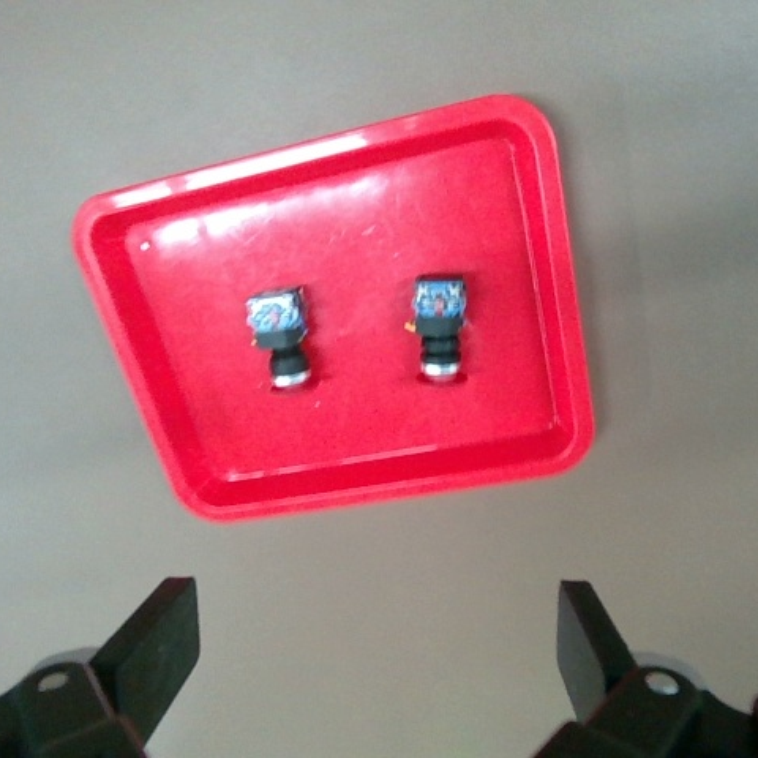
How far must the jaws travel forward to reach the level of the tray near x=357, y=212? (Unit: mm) The tray near x=357, y=212: 277 mm.
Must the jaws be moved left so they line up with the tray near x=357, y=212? Yes.
